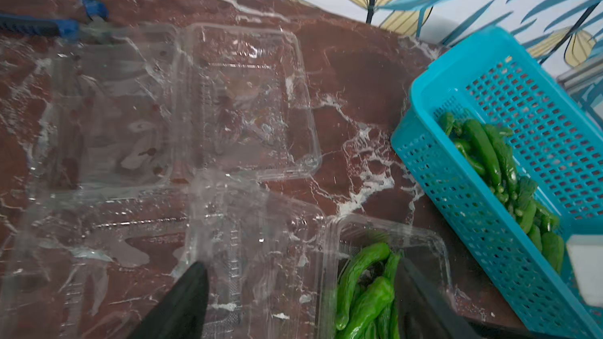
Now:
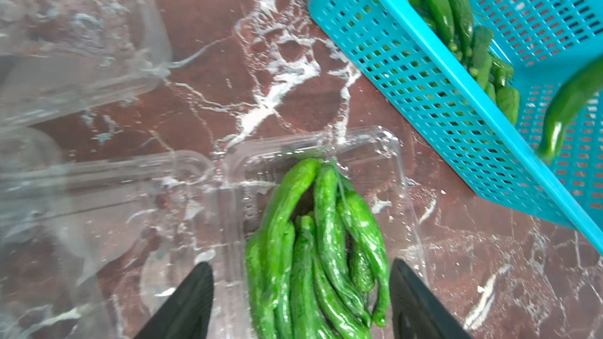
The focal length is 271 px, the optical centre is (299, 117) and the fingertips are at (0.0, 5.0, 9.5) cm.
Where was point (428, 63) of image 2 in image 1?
[478, 196]
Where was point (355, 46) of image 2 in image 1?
[423, 173]
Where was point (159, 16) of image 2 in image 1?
[316, 136]
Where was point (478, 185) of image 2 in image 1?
[525, 314]
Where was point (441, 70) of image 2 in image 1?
[486, 203]
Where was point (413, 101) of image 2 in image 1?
[465, 223]
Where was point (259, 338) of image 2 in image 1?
out of view
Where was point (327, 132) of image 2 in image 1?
[397, 231]
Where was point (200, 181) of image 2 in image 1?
[310, 241]
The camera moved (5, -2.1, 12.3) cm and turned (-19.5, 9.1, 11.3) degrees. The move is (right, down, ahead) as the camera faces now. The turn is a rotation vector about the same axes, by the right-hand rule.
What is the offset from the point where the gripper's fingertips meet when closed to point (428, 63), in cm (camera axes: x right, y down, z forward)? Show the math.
Match in image 1: (478, 196)
Lens distortion: small
With the camera's turn undone = (478, 196) rotated by (19.5, -9.1, -11.3) degrees = (421, 71)
Parallax in y = 71 - 63 = 8 px, too small to triangulate
Estimated depth: about 19.5 cm
Right of the camera: about 9.3 cm
Down from the camera: about -3.7 cm
Offset = (right, down, depth) - fingertips = (9.3, -3.7, 19.5) - (0.0, 5.0, 9.5) = (9.3, -8.7, 10.0) cm
Between the fingers? no
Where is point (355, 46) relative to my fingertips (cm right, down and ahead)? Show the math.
Match in image 1: (423, 173)
Lens distortion: small, but non-square pixels can throw off triangulation
Estimated depth: about 24.3 cm
Right of the camera: about 5.0 cm
Down from the camera: about -6.0 cm
Offset = (right, down, depth) - fingertips = (5.0, -6.0, 24.3) - (0.0, 5.0, 9.5) = (5.0, -11.0, 14.8) cm
Between the fingers? no
